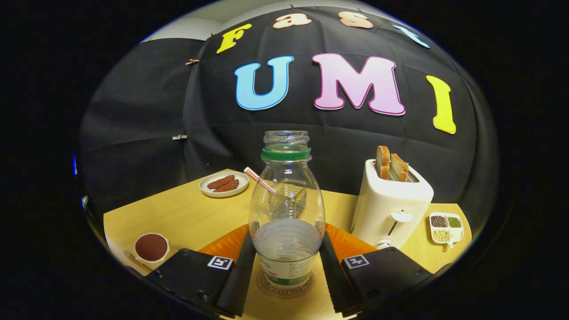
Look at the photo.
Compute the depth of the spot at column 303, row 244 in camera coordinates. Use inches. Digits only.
3.6
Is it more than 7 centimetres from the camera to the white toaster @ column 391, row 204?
Yep
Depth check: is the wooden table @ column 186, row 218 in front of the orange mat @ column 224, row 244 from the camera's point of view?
Nope
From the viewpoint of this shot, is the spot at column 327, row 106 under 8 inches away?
Nope
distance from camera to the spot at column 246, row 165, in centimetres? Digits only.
74.3
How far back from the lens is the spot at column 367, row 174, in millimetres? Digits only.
233
